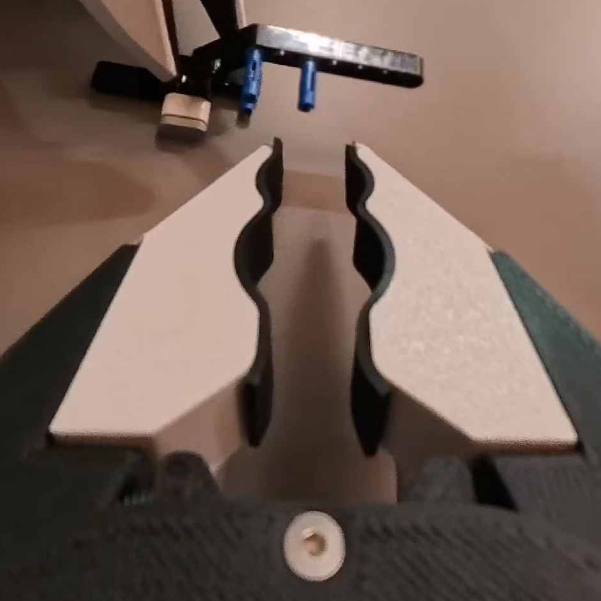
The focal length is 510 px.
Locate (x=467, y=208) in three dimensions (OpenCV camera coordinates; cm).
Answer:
(5.9, -3.5, 17.9)

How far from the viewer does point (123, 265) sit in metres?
0.091

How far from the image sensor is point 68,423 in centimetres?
7.0

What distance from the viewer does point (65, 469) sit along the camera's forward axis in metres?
0.066

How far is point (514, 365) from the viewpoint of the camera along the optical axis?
7.5cm

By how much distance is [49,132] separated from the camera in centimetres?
15.9

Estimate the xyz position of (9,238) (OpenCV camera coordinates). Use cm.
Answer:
(-8.5, -2.0, 15.2)

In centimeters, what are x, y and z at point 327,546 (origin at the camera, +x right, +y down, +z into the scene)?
(0.3, 2.4, 5.9)

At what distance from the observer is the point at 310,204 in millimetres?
169

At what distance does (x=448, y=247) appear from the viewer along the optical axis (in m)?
0.093

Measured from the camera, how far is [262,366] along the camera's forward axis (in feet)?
0.253

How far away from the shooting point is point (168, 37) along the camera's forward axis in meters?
0.128
